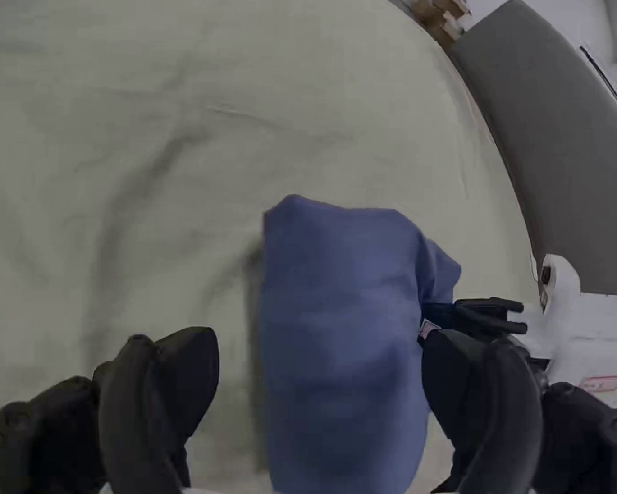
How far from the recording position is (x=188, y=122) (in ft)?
0.556

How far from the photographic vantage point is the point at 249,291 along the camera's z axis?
16.5 centimetres

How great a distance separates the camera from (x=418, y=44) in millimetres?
597

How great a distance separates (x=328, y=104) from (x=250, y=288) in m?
0.218

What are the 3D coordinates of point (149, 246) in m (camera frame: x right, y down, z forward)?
(-0.097, 0.002, 0.139)

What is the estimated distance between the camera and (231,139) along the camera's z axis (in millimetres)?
186

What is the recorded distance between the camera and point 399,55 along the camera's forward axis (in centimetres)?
45.0

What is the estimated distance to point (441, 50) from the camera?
2.613ft

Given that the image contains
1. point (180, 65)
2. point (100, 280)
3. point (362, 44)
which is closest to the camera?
point (100, 280)

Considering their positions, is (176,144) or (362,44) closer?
(176,144)

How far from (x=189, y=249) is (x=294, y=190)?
94 millimetres

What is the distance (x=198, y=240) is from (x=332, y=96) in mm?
228

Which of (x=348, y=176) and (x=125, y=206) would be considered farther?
(x=348, y=176)

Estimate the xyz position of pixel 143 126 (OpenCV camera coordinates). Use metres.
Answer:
(-0.123, -0.084, 0.149)

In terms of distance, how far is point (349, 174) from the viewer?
0.797ft

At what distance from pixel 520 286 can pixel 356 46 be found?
24.16 inches

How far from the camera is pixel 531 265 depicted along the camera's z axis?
545mm

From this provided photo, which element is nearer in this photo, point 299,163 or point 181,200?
point 181,200

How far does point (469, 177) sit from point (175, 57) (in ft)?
1.668

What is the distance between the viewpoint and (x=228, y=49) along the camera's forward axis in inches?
8.12

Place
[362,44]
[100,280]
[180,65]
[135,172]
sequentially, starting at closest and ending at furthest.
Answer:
[100,280] → [135,172] → [180,65] → [362,44]

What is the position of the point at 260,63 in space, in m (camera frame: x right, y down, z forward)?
(-0.055, -0.193, 0.223)

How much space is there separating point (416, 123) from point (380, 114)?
9.7 cm
